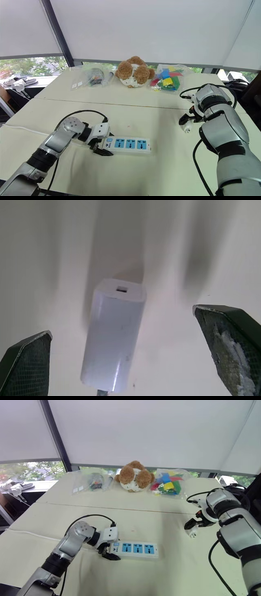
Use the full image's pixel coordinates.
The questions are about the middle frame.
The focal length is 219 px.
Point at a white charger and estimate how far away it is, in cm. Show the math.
Location: (113, 335)
Endpoints: (98, 389), (123, 280)
Size in pixels = √((123 - 98)² + (389 - 280)²) = 112 px
Physical size ≈ 5.2 cm
Distance from the camera = focal length × physical size / size in pixels = 219 × 5.2 / 112 = 10.2 cm
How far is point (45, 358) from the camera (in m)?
0.096
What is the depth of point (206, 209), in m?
0.105
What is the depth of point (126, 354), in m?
0.099
